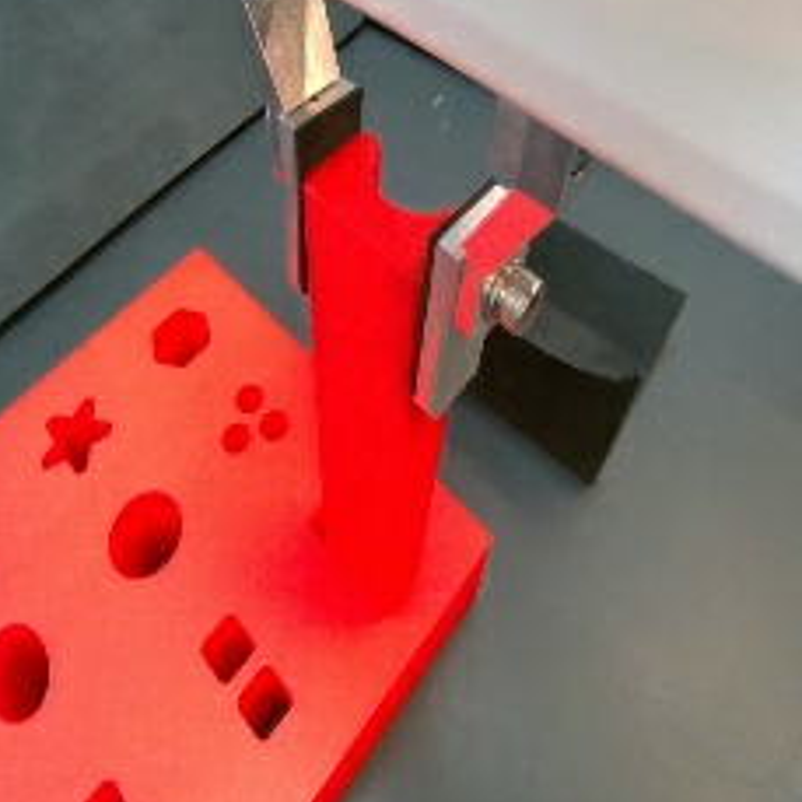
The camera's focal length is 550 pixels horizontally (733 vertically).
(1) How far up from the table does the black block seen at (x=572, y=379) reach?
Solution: 6 centimeters
